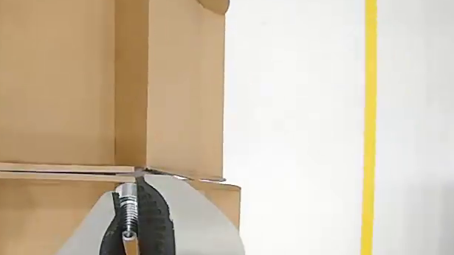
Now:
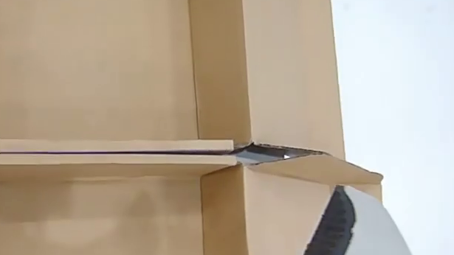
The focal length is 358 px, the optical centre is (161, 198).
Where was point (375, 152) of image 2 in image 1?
[274, 151]
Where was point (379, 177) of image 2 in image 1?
[236, 187]
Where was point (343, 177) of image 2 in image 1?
[214, 187]
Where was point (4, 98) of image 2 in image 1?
out of view
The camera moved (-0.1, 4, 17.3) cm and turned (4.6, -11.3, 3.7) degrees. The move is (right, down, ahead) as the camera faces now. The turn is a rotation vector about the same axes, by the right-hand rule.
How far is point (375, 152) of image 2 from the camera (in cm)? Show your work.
Same point in image 1: (274, 151)
Lens distortion: too large to triangulate
Depth by eye ≈ 125.9 cm
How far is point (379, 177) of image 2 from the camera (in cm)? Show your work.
Same point in image 1: (236, 187)
Lens distortion: too large to triangulate
Depth by eye ≈ 40.6 cm
